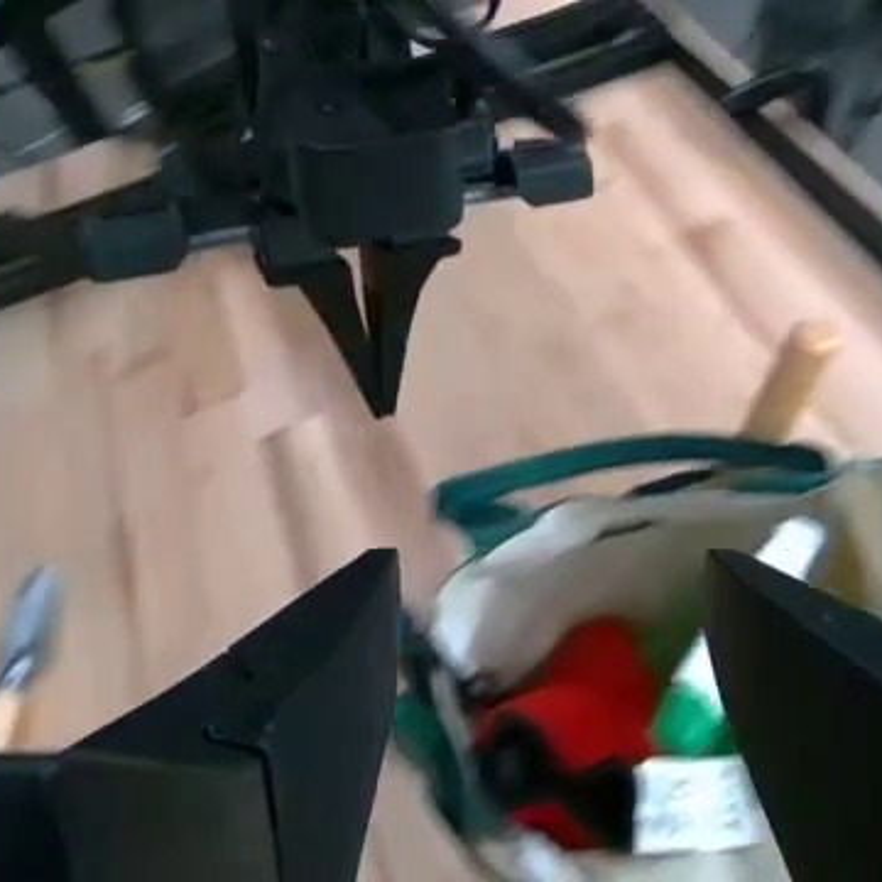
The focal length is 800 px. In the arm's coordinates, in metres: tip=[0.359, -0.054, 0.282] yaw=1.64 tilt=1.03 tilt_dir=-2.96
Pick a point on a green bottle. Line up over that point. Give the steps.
Green bottle: at (689, 733)
Going straight down, the gripper lands at: (625, 823)
Offset right in the image ≈ 0.021 m
Offset up in the image ≈ 0.017 m
Image right, in the arm's axes = (cos(yaw), sin(yaw)) = (cos(1.64), sin(1.64)) = (-0.069, 0.998)
Image up, in the arm's axes = (-sin(yaw), cos(yaw)) = (-0.998, -0.069)
Move = offset right × image right + offset up × image up = 0.021 × (-0.069, 0.998) + 0.017 × (-0.998, -0.069) = (-0.018, 0.020) m
Target = tip + move = (0.359, -0.054) + (-0.018, 0.020) = (0.341, -0.034) m
Distance to move = √((-0.018)² + 0.020²) = 0.027 m
Already lined up (within 0.02 m)? 0.027 ≥ 0.02, so no
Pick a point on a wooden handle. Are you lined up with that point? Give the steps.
Wooden handle: at (809, 346)
Going straight down, the gripper lands at: (625, 823)
Offset right in the image ≈ 0.079 m
Offset up in the image ≈ 0.139 m
Image right, in the arm's axes = (cos(yaw), sin(yaw)) = (cos(1.64), sin(1.64)) = (-0.069, 0.998)
Image up, in the arm's axes = (-sin(yaw), cos(yaw)) = (-0.998, -0.069)
Move = offset right × image right + offset up × image up = 0.079 × (-0.069, 0.998) + 0.139 × (-0.998, -0.069) = (-0.144, 0.069) m
Target = tip + move = (0.359, -0.054) + (-0.144, 0.069) = (0.215, 0.015) m
Distance to move = √((-0.144)² + 0.069²) = 0.160 m
Lined up (within 0.02 m)? 0.160 ≥ 0.02, so no
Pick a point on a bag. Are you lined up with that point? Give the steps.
Bag: at (581, 559)
Going straight down, the gripper lands at: (625, 823)
Offset right in the image ≈ -0.007 m
Offset up in the image ≈ 0.094 m
Image right, in the arm's axes = (cos(yaw), sin(yaw)) = (cos(1.64), sin(1.64)) = (-0.069, 0.998)
Image up, in the arm's axes = (-sin(yaw), cos(yaw)) = (-0.998, -0.069)
Move = offset right × image right + offset up × image up = -0.007 × (-0.069, 0.998) + 0.094 × (-0.998, -0.069) = (-0.093, -0.013) m
Target = tip + move = (0.359, -0.054) + (-0.093, -0.013) = (0.266, -0.067) m
Distance to move = √((-0.093)² + (-0.013)²) = 0.094 m
Lined up (within 0.02 m)? 0.094 ≥ 0.02, so no
